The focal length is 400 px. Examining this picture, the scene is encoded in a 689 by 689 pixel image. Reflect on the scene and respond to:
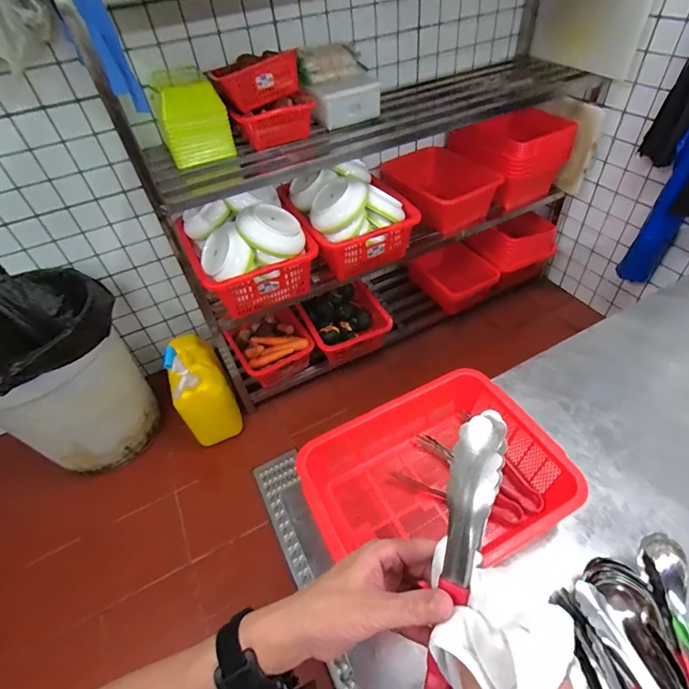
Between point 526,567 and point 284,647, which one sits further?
point 526,567

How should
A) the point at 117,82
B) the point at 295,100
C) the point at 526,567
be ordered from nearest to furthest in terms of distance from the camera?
the point at 526,567 → the point at 117,82 → the point at 295,100

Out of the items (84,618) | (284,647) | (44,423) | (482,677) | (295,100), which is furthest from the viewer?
(84,618)

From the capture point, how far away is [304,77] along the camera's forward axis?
1.305 meters

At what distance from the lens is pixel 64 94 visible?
1.095 meters

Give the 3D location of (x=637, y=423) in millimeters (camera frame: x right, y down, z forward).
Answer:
(587, 158, 790)

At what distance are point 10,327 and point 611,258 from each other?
2.446 meters

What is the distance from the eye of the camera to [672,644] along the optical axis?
507 mm

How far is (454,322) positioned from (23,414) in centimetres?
180.6

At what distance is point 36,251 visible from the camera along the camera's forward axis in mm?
1499

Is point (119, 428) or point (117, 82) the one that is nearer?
point (117, 82)

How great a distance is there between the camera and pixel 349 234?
4.593 feet

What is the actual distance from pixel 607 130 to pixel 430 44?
76.8cm

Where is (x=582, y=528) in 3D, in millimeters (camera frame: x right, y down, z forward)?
(405, 313, 670)

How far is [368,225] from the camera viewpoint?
1433 millimetres

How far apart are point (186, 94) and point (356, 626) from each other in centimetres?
129.0

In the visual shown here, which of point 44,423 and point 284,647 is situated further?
point 44,423

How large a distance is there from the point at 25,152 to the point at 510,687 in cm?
153.1

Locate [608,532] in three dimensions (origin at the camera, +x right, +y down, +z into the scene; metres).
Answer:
(0.441, 0.314, 0.658)

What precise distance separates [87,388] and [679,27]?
2.285 meters

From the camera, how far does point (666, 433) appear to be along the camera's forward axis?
30.63 inches

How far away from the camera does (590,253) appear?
1.888 meters

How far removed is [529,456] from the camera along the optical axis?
699 millimetres
